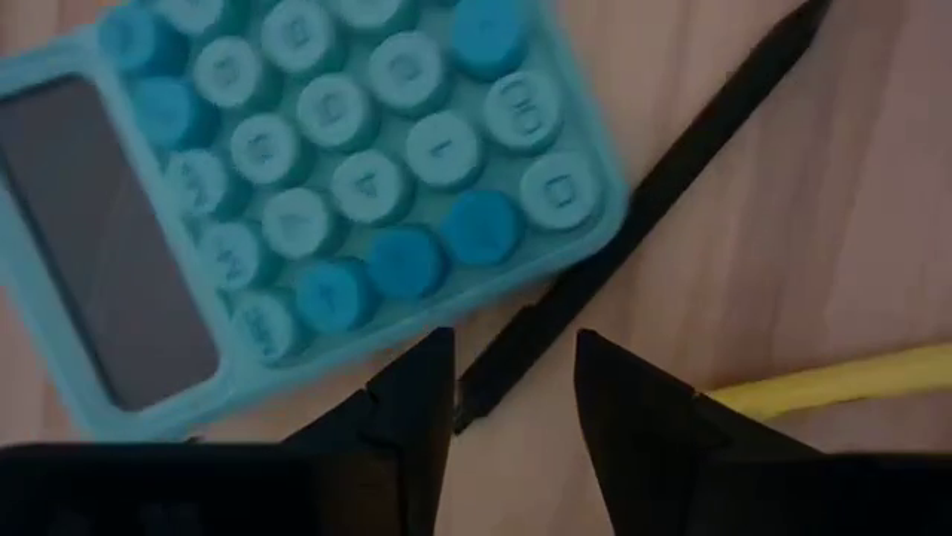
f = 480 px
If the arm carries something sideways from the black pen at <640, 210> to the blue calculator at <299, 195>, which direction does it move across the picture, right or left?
left
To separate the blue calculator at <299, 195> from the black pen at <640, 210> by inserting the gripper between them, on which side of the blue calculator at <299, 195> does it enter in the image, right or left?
right
